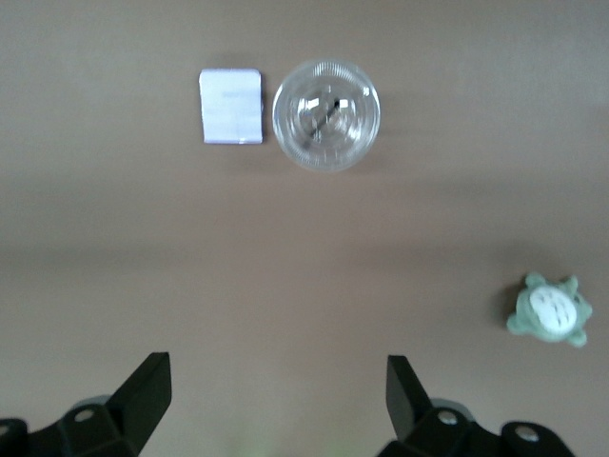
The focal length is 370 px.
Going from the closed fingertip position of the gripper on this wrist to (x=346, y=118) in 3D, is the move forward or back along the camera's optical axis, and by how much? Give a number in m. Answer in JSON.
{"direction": "forward", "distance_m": 0.180}

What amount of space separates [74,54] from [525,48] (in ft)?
1.832

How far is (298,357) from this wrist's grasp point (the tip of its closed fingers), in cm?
44.2

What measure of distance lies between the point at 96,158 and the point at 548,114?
1.960ft

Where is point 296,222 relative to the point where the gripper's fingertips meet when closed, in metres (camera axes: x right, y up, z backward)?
(-0.004, 0.070, -0.353)

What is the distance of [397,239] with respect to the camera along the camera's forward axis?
52.4 centimetres

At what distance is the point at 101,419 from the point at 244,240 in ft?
1.384

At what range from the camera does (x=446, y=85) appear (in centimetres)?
46.2

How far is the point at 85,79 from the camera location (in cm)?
46.2

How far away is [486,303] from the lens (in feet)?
1.817

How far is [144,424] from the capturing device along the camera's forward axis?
126mm

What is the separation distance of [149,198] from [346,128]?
0.305 m

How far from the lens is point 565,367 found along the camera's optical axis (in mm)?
589

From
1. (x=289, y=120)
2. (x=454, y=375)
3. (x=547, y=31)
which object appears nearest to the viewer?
(x=289, y=120)

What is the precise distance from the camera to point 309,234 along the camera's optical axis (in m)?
0.522

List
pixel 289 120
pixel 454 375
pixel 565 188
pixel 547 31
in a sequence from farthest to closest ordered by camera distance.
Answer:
pixel 454 375 → pixel 565 188 → pixel 547 31 → pixel 289 120

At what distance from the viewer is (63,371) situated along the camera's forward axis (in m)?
0.591

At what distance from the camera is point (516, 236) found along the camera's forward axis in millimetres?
522

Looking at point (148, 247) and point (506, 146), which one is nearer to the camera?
point (506, 146)

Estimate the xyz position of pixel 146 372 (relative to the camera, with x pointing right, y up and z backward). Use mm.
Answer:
(-57, -51, -130)

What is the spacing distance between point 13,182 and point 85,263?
5.59 inches

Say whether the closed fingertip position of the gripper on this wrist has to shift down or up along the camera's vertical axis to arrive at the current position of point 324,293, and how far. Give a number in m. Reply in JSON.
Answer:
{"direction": "down", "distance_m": 0.035}

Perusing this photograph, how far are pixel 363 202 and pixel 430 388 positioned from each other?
1.108 ft

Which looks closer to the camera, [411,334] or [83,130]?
[83,130]

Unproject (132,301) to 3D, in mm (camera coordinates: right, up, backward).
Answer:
(-263, -108, -552)

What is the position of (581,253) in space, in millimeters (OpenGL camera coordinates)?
(400, -35, -530)

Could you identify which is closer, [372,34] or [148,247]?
[372,34]
